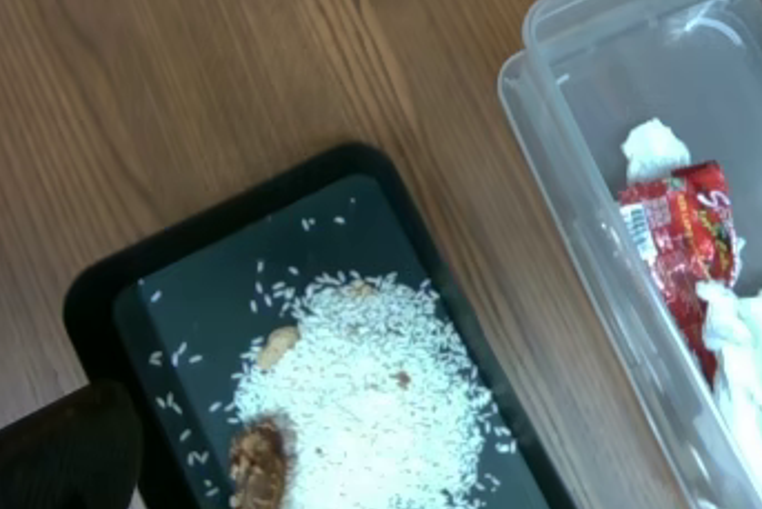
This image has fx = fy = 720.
Q: Relative to where the hand is now, is the red wrapper left or right?
A: right
Q: What's the forward offset of the red wrapper from the fingertips along the tool axis?
A: 28.6 cm
Q: Test item: indicate whether the black tray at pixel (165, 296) is located left or right of the gripper.
A: left
Q: In the approach direction, what's the distance between the fingertips and the black tray?
A: 25.6 cm
